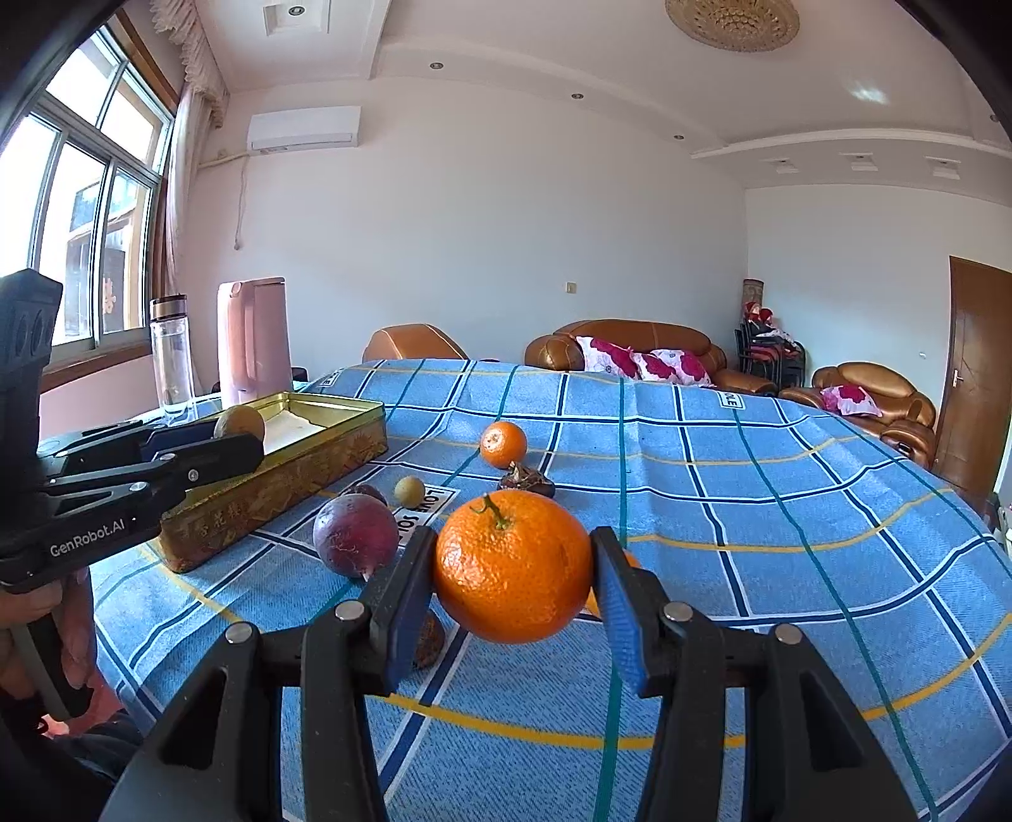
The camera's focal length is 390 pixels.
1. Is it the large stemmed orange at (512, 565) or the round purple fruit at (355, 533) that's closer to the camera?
the large stemmed orange
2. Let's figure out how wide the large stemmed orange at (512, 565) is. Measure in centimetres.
4.4 cm
